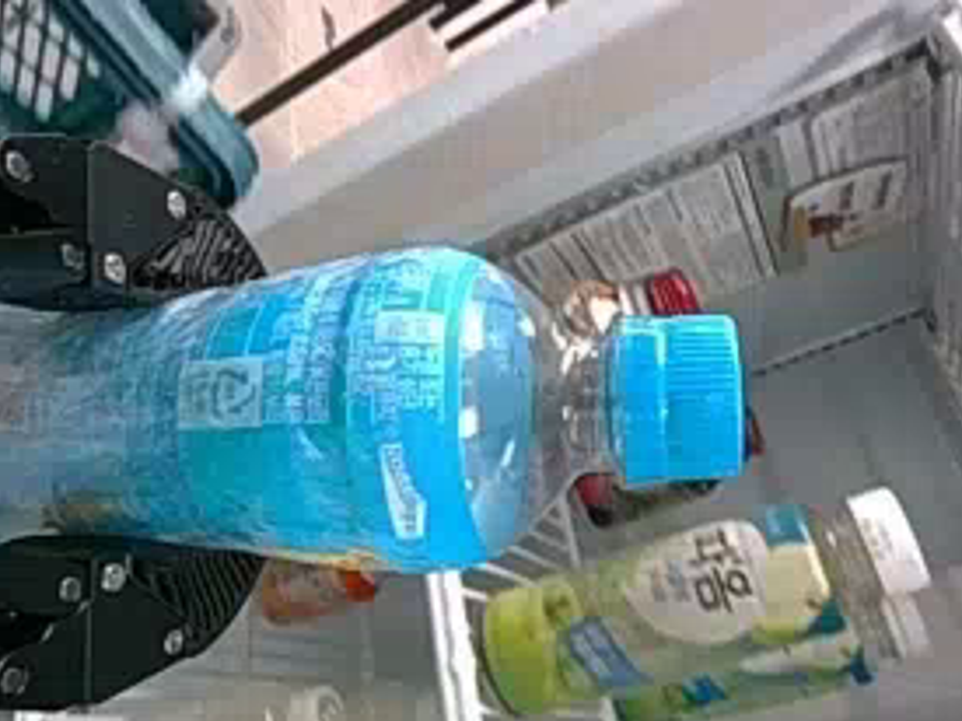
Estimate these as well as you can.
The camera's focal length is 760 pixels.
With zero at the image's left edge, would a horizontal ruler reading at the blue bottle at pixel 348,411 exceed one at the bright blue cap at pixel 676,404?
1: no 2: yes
1

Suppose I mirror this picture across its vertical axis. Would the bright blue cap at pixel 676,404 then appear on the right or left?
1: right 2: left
2

